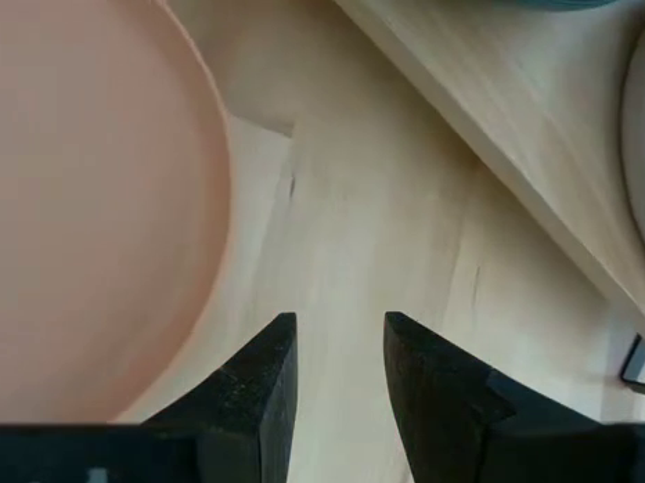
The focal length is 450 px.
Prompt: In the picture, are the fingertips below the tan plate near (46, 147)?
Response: Yes.

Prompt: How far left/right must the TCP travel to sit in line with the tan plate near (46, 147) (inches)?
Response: Left by 3.9 inches.

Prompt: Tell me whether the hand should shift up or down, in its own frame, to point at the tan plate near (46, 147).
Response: Up.

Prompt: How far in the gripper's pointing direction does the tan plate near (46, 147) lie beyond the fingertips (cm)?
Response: 6.1 centimetres.

